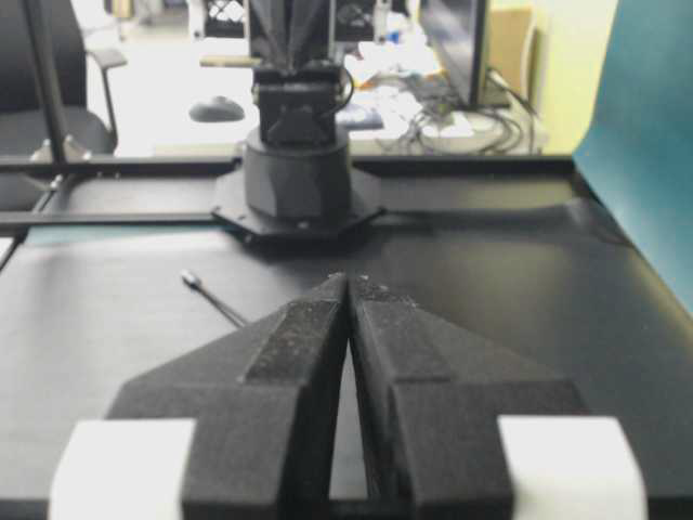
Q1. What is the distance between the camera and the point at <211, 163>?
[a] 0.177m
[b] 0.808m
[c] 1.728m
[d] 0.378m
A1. [b] 0.808m

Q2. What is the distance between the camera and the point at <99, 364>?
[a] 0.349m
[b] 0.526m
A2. [b] 0.526m

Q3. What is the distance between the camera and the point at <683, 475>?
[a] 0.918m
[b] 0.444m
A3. [b] 0.444m

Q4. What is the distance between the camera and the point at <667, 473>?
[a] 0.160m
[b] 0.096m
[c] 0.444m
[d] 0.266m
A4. [c] 0.444m

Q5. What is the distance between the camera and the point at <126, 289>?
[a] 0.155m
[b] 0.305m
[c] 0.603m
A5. [c] 0.603m

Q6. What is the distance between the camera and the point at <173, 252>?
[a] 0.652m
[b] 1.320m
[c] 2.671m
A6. [a] 0.652m

